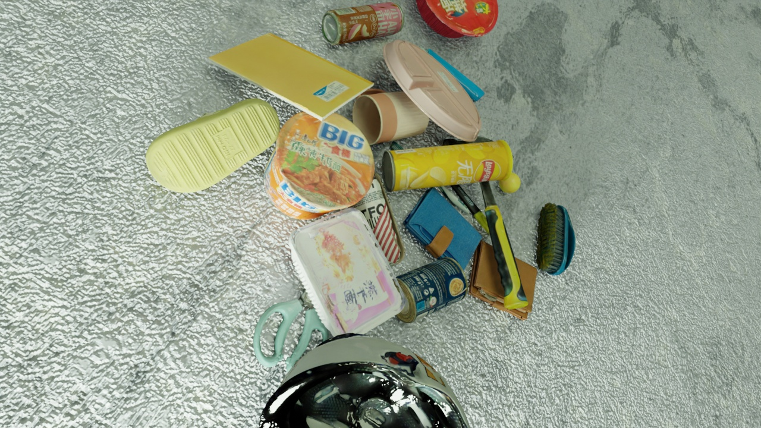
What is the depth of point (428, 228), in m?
0.919
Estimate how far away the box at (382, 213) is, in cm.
87.3
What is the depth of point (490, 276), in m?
0.959
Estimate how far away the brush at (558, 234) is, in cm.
104.9
